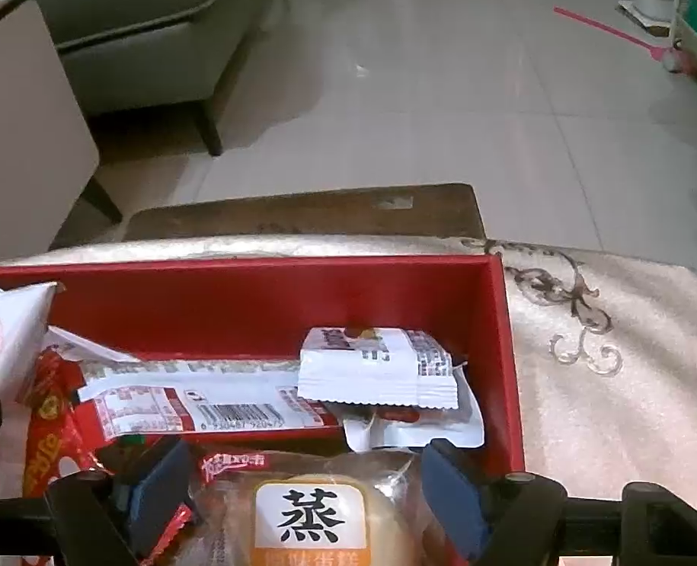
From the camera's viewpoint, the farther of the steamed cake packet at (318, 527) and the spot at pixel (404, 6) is the spot at pixel (404, 6).
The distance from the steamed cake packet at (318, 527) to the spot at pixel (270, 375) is nine centimetres.
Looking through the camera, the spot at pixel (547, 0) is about one hundred thirty-seven centimetres away.
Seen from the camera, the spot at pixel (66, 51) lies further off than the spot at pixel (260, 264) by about forty-eight centimetres.
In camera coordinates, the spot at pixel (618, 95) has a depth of ninety-nine centimetres.
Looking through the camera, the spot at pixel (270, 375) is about twenty-three centimetres away.
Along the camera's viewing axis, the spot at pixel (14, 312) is eighteen centimetres out.
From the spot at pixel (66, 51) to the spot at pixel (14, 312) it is seventy-two centimetres.
